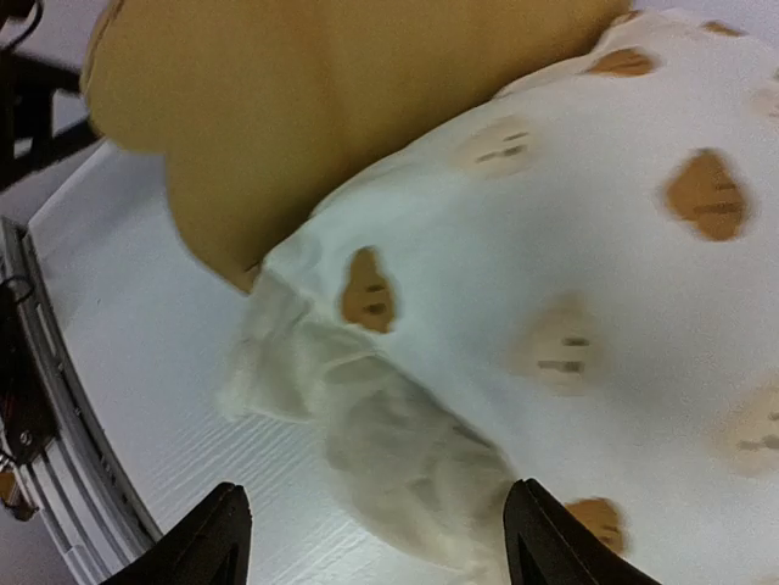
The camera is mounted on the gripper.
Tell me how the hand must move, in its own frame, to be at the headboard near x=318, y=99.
left: 25 millimeters, up: 89 millimeters, forward: 123 millimeters

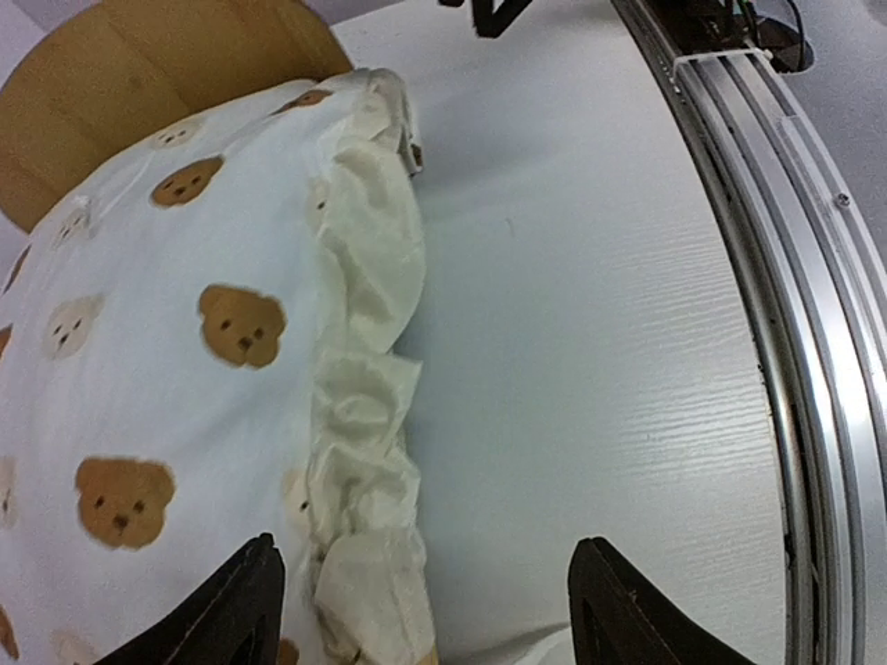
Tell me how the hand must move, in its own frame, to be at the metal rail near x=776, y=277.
right: 226 millimeters, up: 8 millimeters, forward: 178 millimeters

